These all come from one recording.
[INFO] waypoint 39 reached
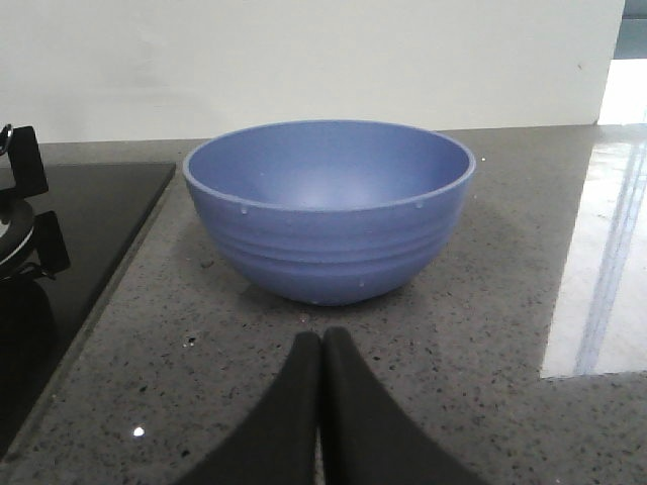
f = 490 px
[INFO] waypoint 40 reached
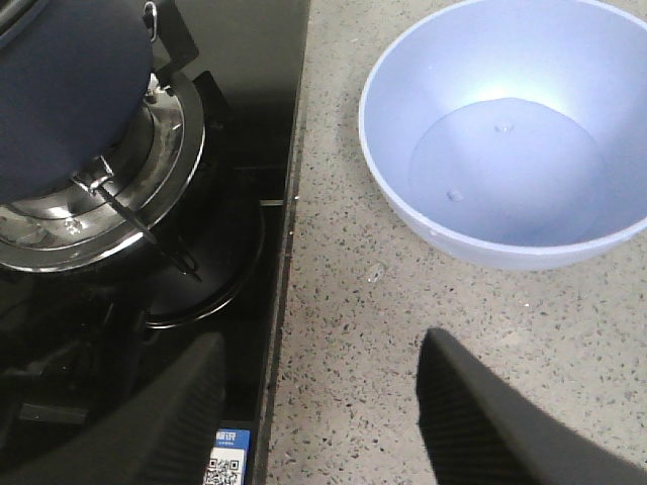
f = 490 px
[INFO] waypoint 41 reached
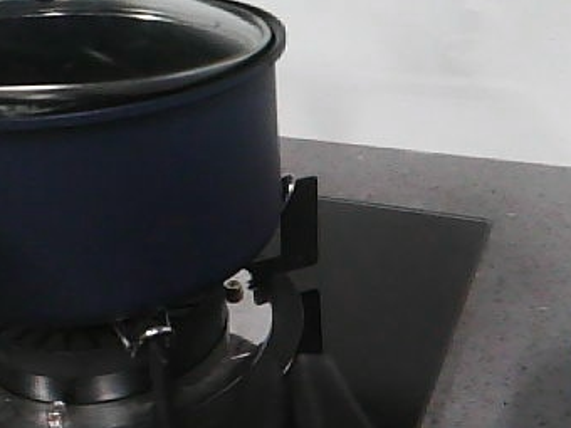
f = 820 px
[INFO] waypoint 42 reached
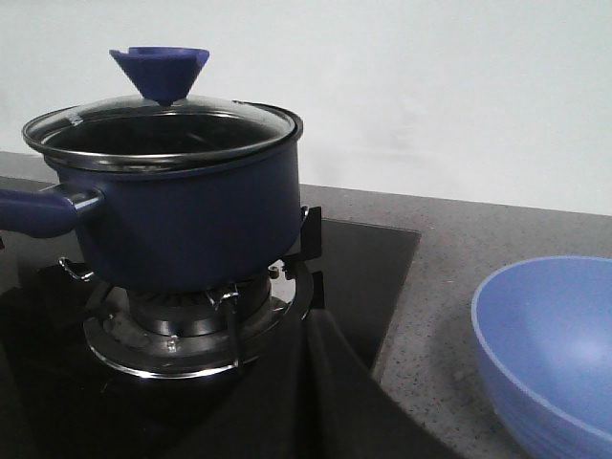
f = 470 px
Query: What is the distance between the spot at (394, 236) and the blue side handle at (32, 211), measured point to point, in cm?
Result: 32.7
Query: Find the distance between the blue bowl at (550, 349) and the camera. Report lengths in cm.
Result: 30.4
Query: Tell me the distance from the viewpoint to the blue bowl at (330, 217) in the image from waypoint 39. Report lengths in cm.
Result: 19.5
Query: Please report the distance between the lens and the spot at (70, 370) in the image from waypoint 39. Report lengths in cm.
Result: 22.2
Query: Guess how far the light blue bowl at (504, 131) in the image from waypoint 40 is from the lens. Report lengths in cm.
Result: 29.4
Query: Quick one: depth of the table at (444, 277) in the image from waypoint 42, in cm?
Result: 41.5
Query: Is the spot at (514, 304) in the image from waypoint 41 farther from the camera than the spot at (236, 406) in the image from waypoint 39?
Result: yes
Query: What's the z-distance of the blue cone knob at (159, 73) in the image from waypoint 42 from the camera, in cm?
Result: 28.9
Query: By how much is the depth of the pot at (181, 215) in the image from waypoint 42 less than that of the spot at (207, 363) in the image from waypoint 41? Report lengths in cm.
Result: 9.2
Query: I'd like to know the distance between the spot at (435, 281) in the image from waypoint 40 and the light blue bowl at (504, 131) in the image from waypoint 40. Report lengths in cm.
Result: 10.0
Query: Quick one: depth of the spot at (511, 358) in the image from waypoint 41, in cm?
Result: 37.4
